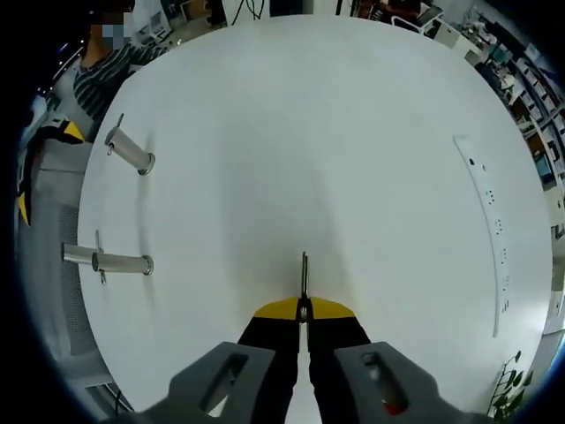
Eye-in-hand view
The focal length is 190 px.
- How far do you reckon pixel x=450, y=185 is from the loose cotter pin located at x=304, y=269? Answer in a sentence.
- The distance of pixel x=450, y=185 from the loose cotter pin located at x=304, y=269 is about 0.173 m.
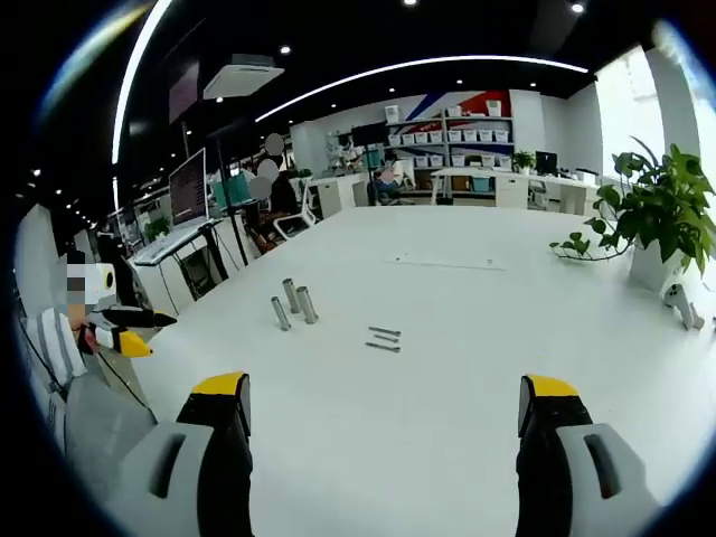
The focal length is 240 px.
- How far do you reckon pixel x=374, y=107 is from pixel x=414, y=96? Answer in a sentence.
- The distance of pixel x=374, y=107 from pixel x=414, y=96 is about 0.960 m.
